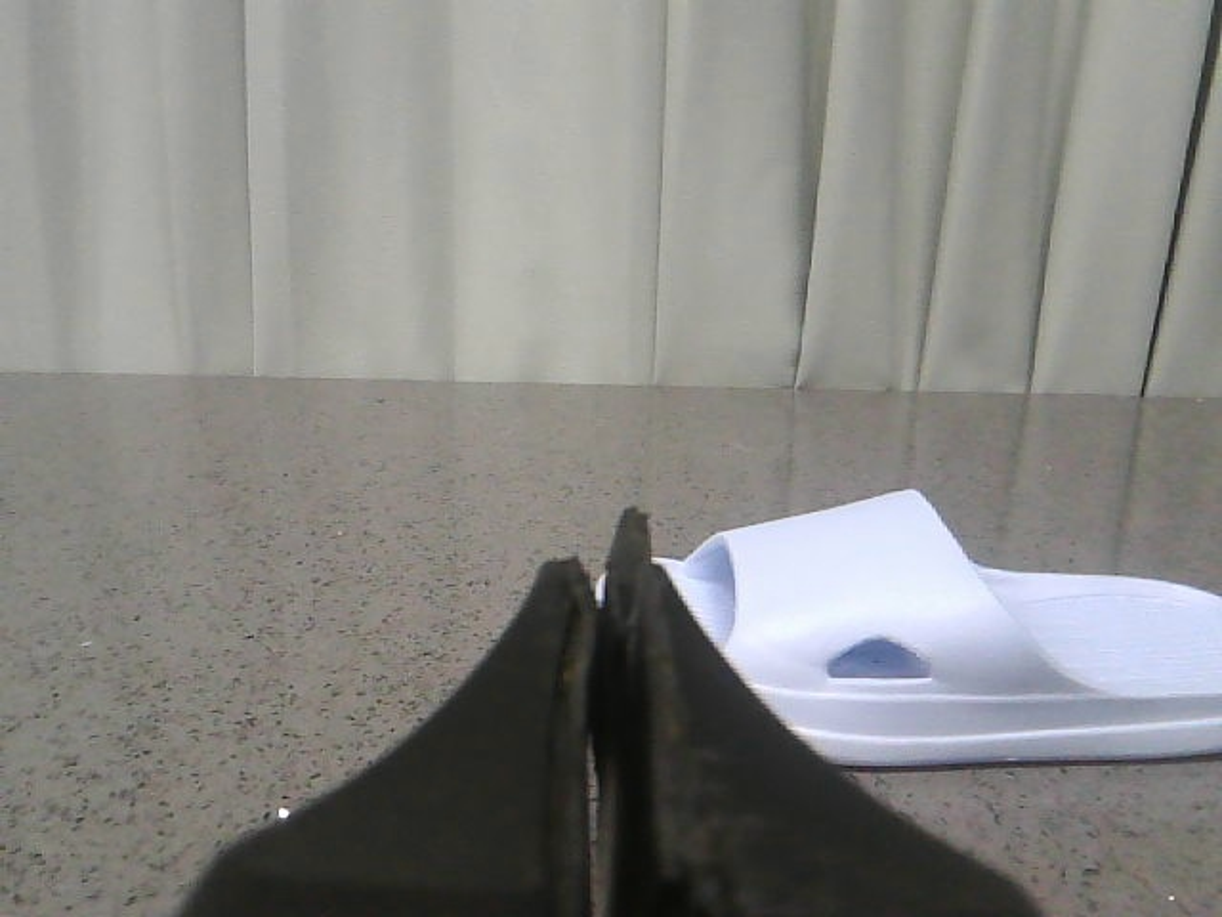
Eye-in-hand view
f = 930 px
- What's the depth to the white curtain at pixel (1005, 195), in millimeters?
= 745
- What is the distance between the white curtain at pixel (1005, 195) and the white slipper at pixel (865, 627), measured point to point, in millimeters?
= 561
